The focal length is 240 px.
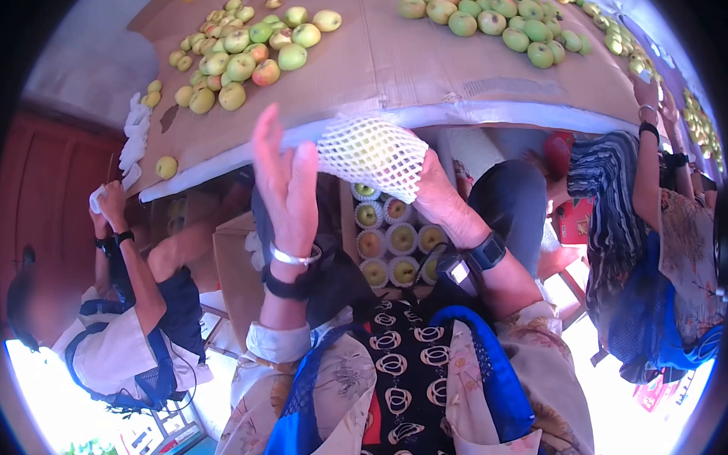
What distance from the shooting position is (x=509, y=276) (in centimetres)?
26.1

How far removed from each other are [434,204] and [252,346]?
0.910 ft

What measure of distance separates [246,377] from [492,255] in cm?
34.4

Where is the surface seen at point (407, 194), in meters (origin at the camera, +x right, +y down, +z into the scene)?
(0.043, -0.032, 0.233)

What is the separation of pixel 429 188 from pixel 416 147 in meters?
0.044

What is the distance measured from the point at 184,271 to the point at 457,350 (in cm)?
70.0

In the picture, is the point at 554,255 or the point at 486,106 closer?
the point at 486,106

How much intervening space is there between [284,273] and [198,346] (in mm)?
705

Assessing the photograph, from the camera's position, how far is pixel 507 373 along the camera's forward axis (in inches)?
5.89

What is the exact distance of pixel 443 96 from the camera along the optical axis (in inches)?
14.21

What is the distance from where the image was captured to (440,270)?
0.890 feet

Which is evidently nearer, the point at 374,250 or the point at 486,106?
the point at 486,106

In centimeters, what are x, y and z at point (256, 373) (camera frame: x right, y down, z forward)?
(-13.6, 18.3, 24.4)

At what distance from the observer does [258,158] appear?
0.650 ft

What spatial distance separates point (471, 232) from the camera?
0.267m

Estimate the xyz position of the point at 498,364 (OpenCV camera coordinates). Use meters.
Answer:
(0.118, 0.118, 0.164)

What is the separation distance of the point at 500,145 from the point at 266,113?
0.800m

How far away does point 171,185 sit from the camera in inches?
19.28

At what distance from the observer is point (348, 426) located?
5.71 inches

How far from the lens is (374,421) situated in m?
0.170
